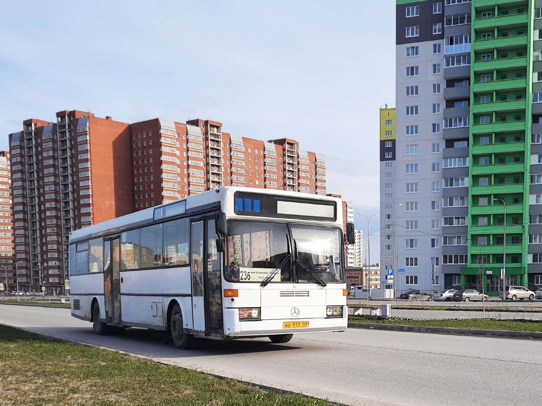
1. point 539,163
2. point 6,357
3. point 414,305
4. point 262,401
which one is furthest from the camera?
point 539,163

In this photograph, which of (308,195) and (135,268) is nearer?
(308,195)

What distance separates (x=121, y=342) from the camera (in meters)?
16.2

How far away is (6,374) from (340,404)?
19.5 feet

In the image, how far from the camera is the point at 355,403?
24.1ft

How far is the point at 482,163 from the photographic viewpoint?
80035 millimetres

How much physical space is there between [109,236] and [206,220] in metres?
6.21

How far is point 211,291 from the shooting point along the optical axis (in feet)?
41.0

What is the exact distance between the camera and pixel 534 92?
258 ft

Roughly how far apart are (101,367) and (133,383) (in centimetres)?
198

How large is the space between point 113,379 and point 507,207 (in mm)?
75913

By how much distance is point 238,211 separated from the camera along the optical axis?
12.4 metres

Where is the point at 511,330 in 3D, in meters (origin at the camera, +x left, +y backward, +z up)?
(-6.67, -16.94, -3.54)

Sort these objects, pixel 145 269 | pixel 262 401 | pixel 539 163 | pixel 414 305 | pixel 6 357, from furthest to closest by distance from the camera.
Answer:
pixel 539 163 > pixel 414 305 > pixel 145 269 > pixel 6 357 > pixel 262 401

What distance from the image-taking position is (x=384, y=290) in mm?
66909

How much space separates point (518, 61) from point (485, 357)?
74.1 meters

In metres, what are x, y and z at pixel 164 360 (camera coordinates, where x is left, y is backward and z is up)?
(2.06, -11.76, -3.07)

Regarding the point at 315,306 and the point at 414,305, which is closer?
the point at 315,306

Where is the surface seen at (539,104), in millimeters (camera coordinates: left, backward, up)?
(-34422, -78180, 12588)

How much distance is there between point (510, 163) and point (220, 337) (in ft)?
239

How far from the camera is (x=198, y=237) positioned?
13.2 m

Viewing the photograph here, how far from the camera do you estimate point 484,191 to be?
79097 mm

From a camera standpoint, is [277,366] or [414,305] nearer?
[277,366]
